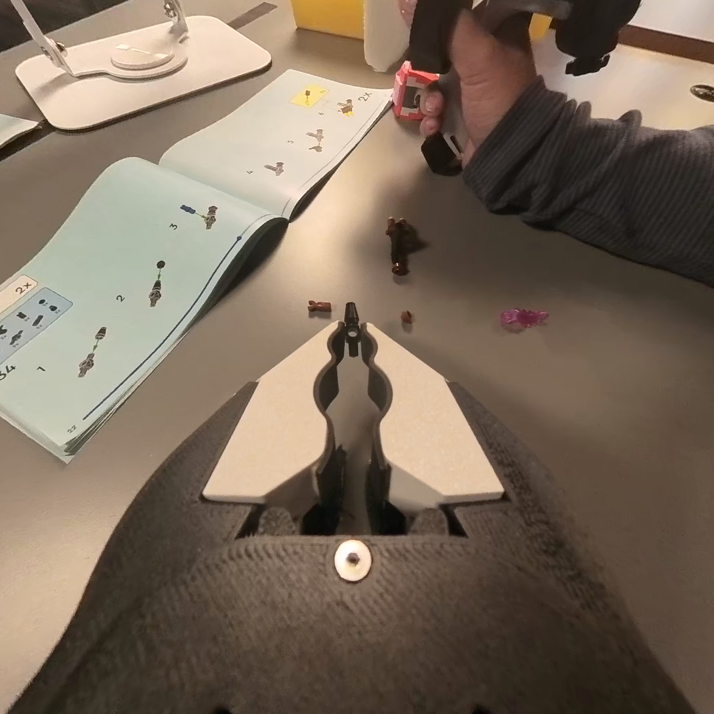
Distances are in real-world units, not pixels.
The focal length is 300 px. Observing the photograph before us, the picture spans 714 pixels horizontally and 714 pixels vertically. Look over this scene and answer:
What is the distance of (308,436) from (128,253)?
0.662ft

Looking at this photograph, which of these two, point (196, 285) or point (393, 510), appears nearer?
point (393, 510)

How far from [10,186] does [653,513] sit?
18.42 inches

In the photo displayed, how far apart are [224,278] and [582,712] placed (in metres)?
0.211

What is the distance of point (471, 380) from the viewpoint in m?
0.170

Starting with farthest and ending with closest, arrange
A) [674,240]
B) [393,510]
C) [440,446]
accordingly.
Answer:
1. [674,240]
2. [393,510]
3. [440,446]

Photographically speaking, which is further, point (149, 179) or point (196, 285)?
point (149, 179)

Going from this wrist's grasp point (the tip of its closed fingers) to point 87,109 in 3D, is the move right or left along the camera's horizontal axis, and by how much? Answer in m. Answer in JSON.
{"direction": "left", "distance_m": 0.247}

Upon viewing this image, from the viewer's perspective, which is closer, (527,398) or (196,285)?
(527,398)

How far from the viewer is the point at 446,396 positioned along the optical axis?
3.55 inches

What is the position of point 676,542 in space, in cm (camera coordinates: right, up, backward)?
(14.5, -8.4, -13.6)

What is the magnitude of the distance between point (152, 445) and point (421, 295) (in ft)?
0.570

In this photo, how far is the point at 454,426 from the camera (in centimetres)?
8.0

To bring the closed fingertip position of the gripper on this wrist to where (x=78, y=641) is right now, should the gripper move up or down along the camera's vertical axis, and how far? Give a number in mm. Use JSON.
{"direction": "down", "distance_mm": 57}

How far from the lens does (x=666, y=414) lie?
16.3cm

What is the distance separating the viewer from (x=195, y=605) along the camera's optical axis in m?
0.045

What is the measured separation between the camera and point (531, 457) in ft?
0.237

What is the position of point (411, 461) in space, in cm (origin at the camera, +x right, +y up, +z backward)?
(1.3, -2.5, -7.1)

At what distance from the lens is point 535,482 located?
67 mm

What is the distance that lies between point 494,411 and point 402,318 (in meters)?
0.073

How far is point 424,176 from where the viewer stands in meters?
0.247

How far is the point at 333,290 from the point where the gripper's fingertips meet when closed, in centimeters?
5.4

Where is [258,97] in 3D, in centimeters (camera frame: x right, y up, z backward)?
(-9.7, 25.4, -29.4)

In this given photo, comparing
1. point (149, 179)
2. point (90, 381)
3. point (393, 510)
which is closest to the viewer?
point (393, 510)

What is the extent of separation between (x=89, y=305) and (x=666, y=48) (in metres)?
0.662

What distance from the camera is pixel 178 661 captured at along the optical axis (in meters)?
0.040

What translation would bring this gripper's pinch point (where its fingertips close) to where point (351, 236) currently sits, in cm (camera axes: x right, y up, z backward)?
(-0.4, 7.2, -6.4)
